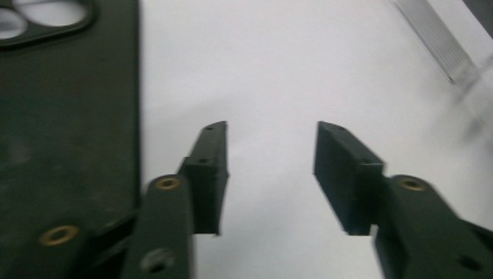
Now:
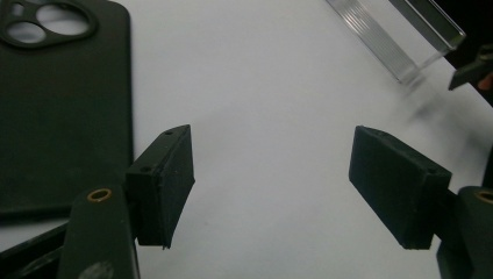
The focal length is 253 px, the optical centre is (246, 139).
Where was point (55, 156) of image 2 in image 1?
[38, 198]
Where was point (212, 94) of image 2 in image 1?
[237, 103]
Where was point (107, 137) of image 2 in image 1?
[106, 170]
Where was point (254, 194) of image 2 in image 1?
[283, 235]
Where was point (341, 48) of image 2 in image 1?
[389, 39]
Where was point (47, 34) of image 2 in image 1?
[29, 24]
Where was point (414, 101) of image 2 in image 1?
[467, 106]
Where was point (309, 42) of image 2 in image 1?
[353, 32]
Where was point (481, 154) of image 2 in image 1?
out of view
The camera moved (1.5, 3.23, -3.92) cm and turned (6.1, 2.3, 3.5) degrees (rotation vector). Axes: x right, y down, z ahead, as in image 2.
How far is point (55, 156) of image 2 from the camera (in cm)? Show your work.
Same point in image 1: (38, 198)
Lens distortion: small
Corrected for the turn = (38, 198) rotated by (-6.1, -2.3, -3.5) degrees = (18, 244)
Parallax in y = 244 - 156 = 88 px
Pixels from centre = 244 - 139 = 105 px
Depth = (focal length * move down - pixels from centre * move ahead) / parallax = (253 * 3.23 - 105 * (-3.92)) / 88 = (817.19 - (-411.6)) / 88 = 1228.79 / 88 = 14.0 cm
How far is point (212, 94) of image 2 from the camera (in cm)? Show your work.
Same point in image 1: (237, 103)
Lens distortion: small
Corrected for the turn = (237, 103) rotated by (-6.1, -2.3, -3.5) degrees = (226, 131)
Parallax in y = 131 - 94 = 37 px
Pixels from centre = 131 - 139 = -8 px
Depth = (focal length * move down - pixels from centre * move ahead) / parallax = (253 * 3.23 - (-8) * (-3.92)) / 37 = (817.19 - 31.36) / 37 = 785.83 / 37 = 21.2 cm
